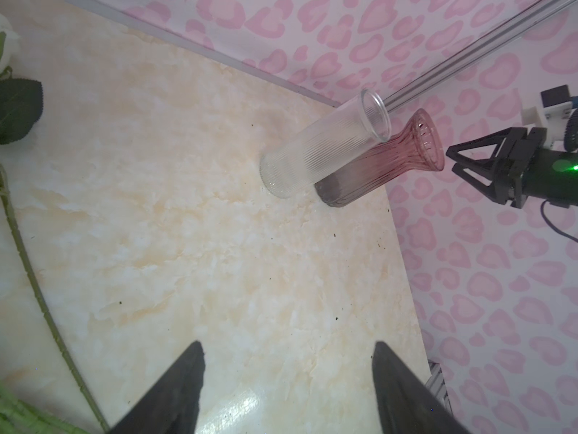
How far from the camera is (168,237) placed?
0.299 meters

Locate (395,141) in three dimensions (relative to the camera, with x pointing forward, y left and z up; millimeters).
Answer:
(406, -176, 117)

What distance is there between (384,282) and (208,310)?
17.89 inches

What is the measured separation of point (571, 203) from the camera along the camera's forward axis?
0.949 feet

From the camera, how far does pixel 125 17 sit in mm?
333

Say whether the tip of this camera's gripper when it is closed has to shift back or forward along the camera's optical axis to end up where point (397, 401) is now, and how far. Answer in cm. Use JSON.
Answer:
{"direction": "back", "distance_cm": 2.1}

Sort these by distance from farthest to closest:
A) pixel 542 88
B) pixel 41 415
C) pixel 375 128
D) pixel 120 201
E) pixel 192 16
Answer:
pixel 542 88 → pixel 192 16 → pixel 375 128 → pixel 120 201 → pixel 41 415

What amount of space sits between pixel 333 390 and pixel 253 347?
0.605 ft

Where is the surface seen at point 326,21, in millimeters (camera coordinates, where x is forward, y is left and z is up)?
(434, -66, 327)

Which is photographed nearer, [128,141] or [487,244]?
[128,141]

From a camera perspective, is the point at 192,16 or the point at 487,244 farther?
the point at 487,244

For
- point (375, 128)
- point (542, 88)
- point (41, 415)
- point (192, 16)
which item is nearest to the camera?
point (41, 415)

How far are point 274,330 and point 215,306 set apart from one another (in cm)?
10.4

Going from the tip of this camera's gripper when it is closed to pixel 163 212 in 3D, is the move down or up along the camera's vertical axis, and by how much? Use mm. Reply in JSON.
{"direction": "up", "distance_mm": 56}

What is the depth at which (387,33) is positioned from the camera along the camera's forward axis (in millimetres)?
491

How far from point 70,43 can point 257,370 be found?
44.3cm

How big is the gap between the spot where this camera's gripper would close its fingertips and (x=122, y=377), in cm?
24.4

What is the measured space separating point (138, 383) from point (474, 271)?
0.753 meters

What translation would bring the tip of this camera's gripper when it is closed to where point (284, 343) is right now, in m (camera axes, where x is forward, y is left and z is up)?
(0.283, 0.005, -0.132)

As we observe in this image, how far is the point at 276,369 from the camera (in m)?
0.358

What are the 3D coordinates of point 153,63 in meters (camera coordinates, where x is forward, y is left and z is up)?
(0.336, 0.189, 0.200)

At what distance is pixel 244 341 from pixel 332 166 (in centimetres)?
26.1

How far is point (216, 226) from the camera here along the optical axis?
1.129 ft

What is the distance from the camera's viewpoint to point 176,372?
7.6 cm

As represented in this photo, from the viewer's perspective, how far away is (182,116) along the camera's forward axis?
0.347 meters

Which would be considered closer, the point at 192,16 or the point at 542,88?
the point at 192,16

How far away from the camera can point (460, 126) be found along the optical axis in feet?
2.085
